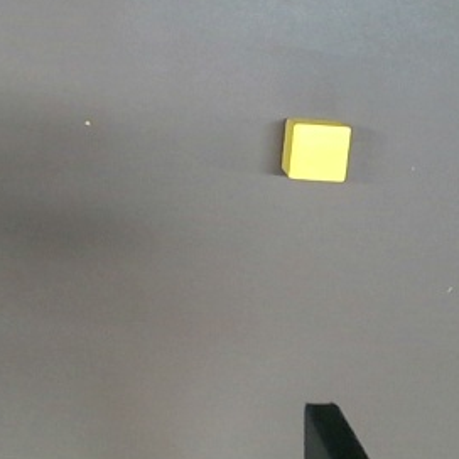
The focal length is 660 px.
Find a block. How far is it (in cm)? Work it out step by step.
Location: (316, 147)
Edges: (283, 147), (348, 153)
Size in pixels = sqrt((348 - 283)^2 + (153 - 147)^2) = 65 px
Actual size: about 5.7 cm
Distance from the camera = focal length * actual size / size in pixels = 660 * 5.7 / 65 = 57.9 cm
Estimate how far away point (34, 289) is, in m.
0.664
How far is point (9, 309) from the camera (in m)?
0.671
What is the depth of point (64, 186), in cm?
64.0
